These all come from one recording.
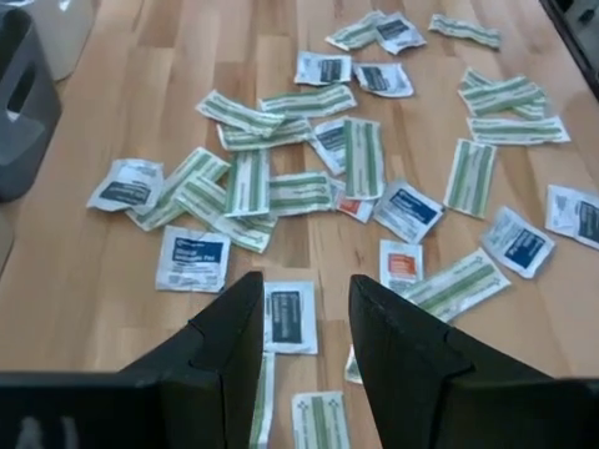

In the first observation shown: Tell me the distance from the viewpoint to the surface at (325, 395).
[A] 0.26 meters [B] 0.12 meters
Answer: A
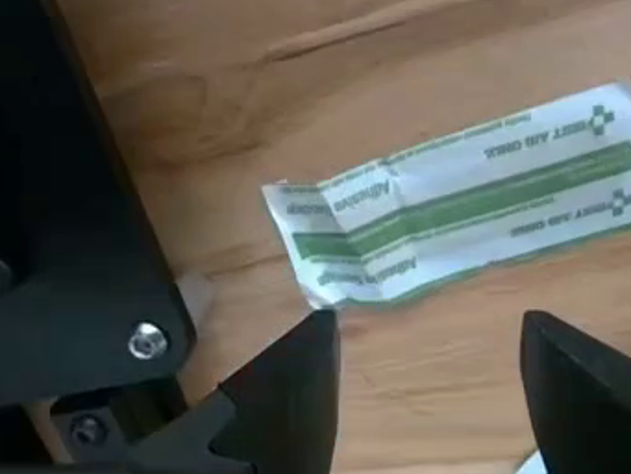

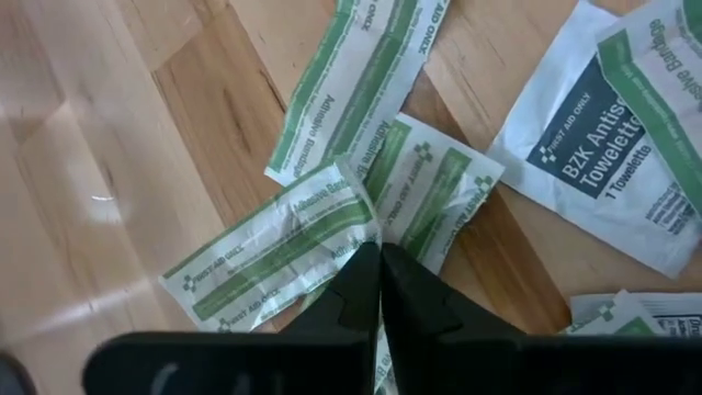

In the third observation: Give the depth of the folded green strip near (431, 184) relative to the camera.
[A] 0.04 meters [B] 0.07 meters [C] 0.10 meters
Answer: C
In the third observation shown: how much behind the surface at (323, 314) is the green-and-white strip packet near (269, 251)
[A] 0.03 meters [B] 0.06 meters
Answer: B
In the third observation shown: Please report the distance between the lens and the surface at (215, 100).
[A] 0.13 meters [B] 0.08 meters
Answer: A
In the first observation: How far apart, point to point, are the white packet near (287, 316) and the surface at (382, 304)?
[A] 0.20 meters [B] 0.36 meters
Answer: A
